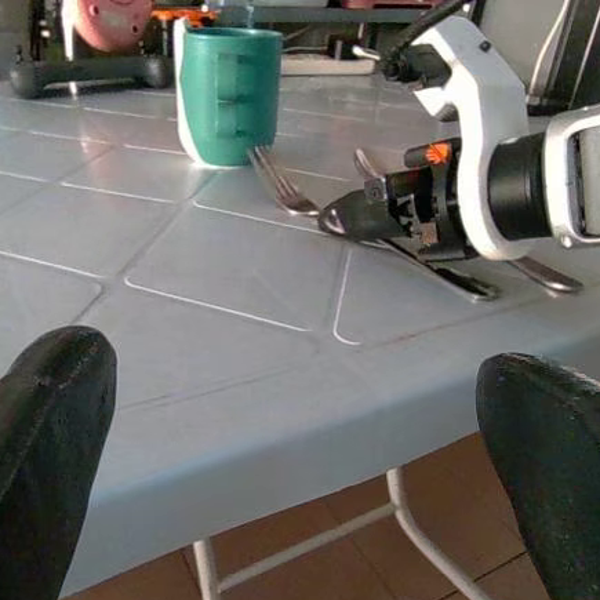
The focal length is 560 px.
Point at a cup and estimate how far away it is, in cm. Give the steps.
Pixel: (228, 68)
Endpoints: (176, 90), (278, 97)
Apparent size = √((278 - 176)² + (97 - 90)²) = 102 px
Real size ≈ 7.4 cm
Depth = focal length × real size / apparent size = 560 × 7.4 / 102 = 40.6 cm
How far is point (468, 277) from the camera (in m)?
0.274
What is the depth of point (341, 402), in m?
0.197
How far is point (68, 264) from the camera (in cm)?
27.8
